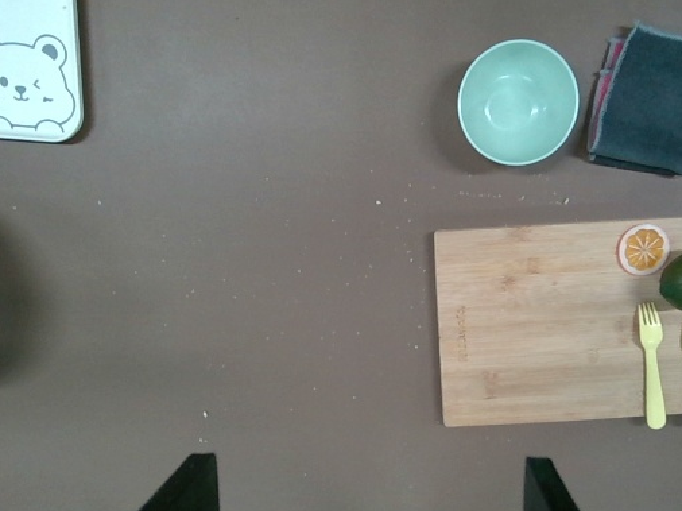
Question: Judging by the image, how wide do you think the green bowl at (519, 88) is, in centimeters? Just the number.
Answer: 11.7

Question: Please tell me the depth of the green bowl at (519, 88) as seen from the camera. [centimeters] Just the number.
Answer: 54.4

